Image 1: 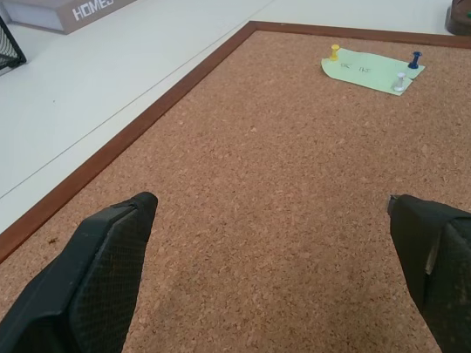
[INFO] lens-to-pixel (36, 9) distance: 488 millimetres
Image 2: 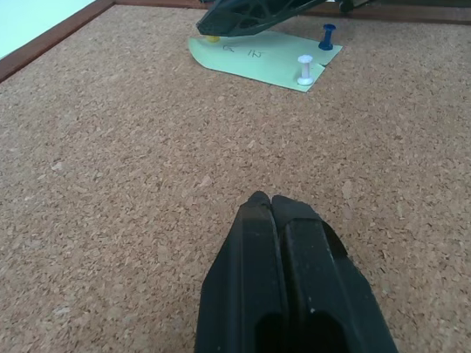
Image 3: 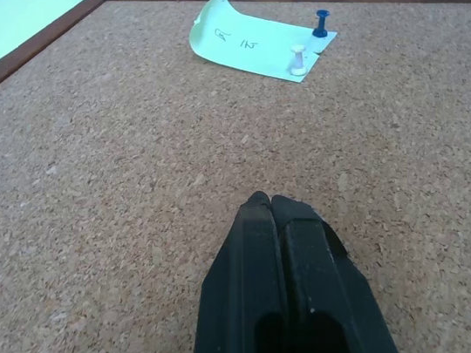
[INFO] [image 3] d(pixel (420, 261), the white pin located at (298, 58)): 103 millimetres
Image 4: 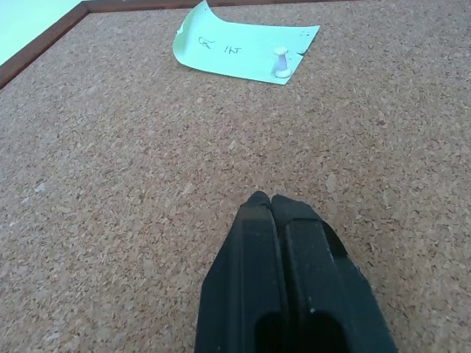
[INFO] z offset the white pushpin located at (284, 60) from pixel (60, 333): 64 millimetres
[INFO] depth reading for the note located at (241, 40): 187 millimetres
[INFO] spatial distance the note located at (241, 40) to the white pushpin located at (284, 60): 40 millimetres
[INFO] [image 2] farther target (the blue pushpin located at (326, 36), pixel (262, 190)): The blue pushpin located at (326, 36)
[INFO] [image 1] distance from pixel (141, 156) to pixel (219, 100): 80 millimetres
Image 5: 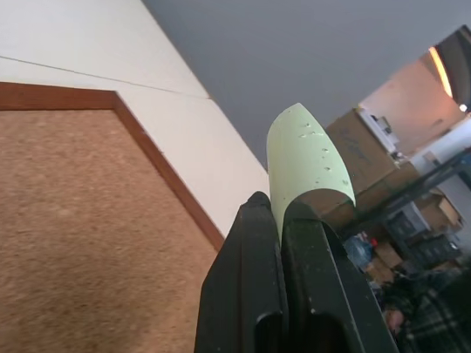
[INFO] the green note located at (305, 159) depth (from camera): 91 millimetres
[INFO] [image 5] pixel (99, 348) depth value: 138 millimetres
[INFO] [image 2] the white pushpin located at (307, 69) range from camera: 160 millimetres
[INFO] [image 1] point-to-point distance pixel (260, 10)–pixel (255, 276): 396 millimetres
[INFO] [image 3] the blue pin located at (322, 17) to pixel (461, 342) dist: 154 millimetres
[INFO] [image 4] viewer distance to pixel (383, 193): 107 millimetres
